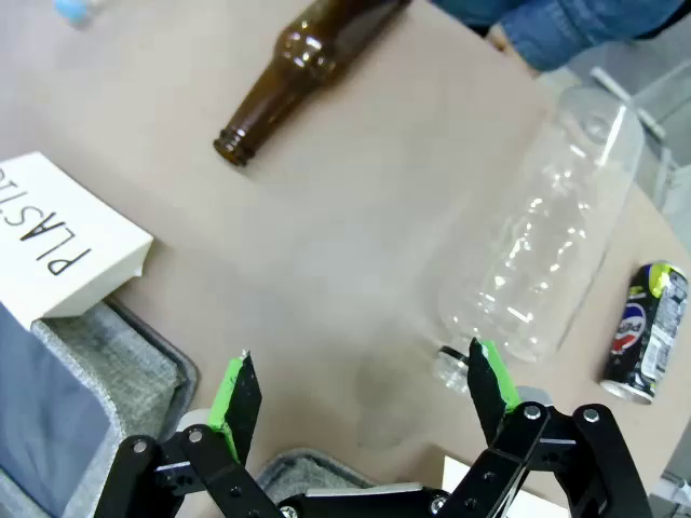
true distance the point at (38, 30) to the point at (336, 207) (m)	0.26
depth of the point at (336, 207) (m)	0.20
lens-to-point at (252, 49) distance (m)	0.20
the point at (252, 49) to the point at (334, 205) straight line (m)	0.11
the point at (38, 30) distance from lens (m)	0.19
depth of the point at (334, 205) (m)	0.20
